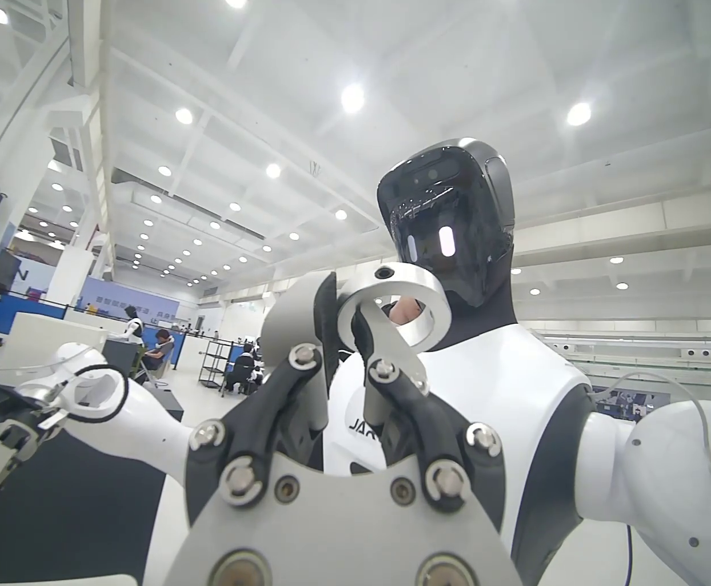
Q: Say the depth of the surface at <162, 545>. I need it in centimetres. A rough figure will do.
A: 133 cm
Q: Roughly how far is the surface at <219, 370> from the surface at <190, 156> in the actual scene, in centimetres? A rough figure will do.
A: 435 cm
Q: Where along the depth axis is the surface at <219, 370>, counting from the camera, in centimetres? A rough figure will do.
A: 551 cm
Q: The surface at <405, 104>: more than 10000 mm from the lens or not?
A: no
